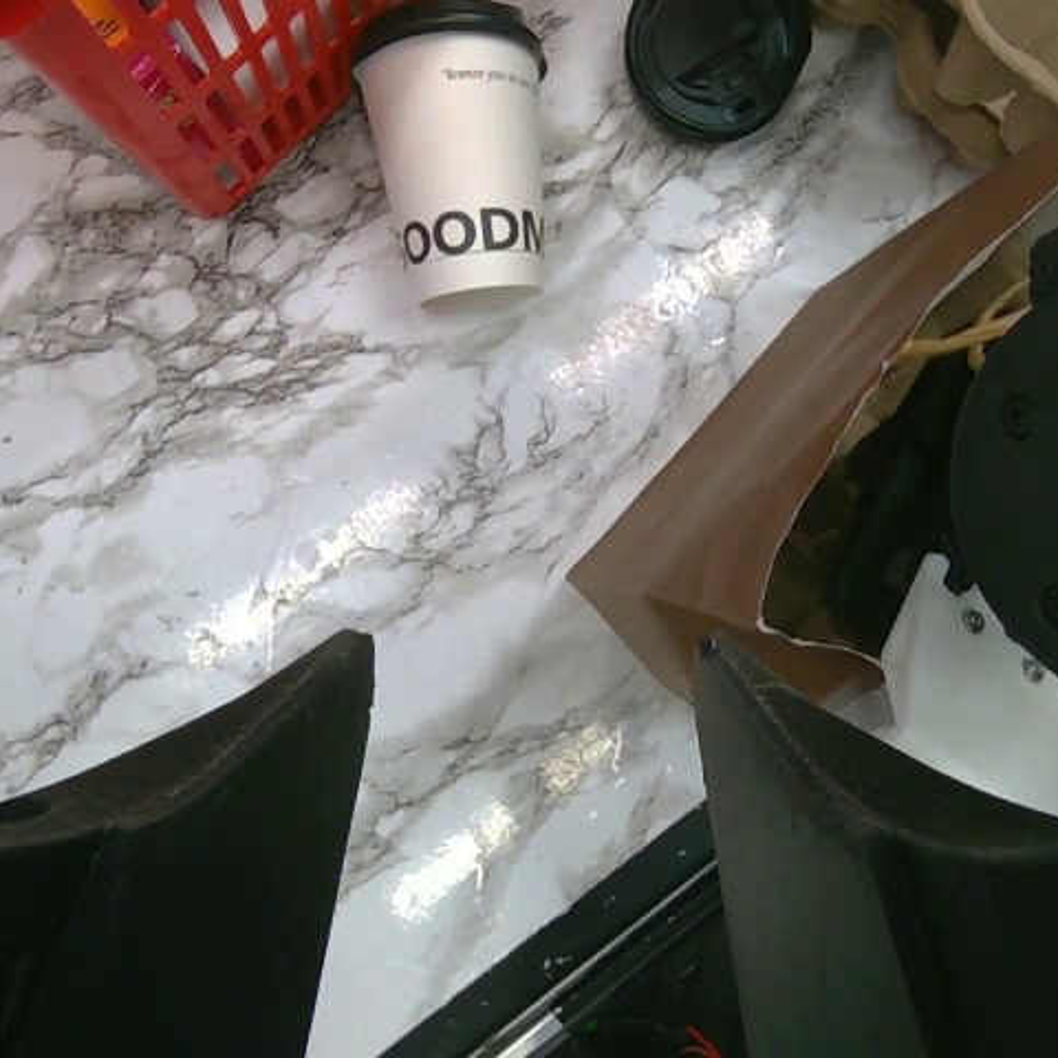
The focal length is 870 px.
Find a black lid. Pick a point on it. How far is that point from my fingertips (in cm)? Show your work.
Where the fingertips would meet: at (530, 648), depth ≈ 14.9 cm
Black lid: at (710, 65), depth ≈ 44.3 cm
Forward = object depth - fingertip depth = 44.3 - 14.9 = 29.4 cm
Right of the fingertips ≈ 8.0 cm
Down from the fingertips ≈ -26.4 cm
Distance = √(forward² + right² + down²) = √(29.4² + 8.0² + (-26.4)²) = 40.3 cm
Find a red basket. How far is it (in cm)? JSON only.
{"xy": [206, 89], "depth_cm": 31.9}
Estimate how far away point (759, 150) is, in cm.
46.7
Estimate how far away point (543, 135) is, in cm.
45.2
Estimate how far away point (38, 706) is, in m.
0.41
